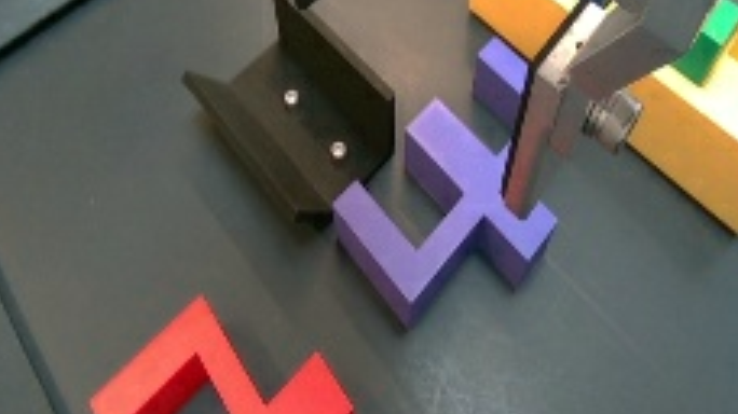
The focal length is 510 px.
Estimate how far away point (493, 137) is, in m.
0.367
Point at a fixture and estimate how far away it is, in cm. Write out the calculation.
Pixel: (296, 121)
Endpoints: (251, 63), (363, 180)
Size in pixels = √((363 - 251)² + (180 - 63)²) = 162 px
Actual size ≈ 11.7 cm
Depth = focal length · actual size / size in pixels = 510 · 11.7 / 162 = 36.8 cm
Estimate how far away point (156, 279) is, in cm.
31.8
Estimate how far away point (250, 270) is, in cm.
32.2
